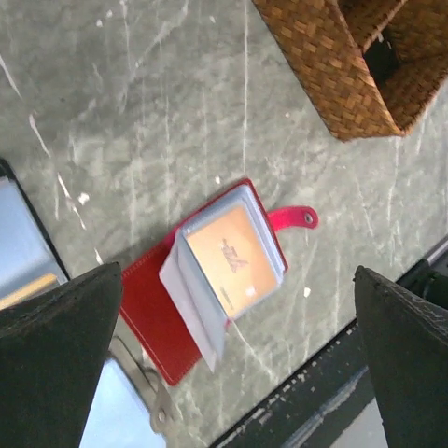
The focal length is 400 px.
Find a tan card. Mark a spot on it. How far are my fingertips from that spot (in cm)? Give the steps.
Where the fingertips would meet: pixel (236, 273), depth ≈ 14.9 cm
Tan card: pixel (225, 245), depth ≈ 33.6 cm
Ahead = object depth − fingertip depth = 33.6 − 14.9 = 18.7 cm
Right of the fingertips ≈ -1.7 cm
Down from the fingertips ≈ -0.2 cm
Total distance = √(ahead² + right² + down²) = √(18.7² + (-1.7)² + (-0.2)²) = 18.8 cm
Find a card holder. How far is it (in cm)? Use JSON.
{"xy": [150, 315], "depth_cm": 30.1}
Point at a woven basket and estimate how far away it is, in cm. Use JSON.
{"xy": [329, 32], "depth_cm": 32.1}
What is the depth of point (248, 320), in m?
0.386
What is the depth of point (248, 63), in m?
0.354
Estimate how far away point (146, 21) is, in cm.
29.6
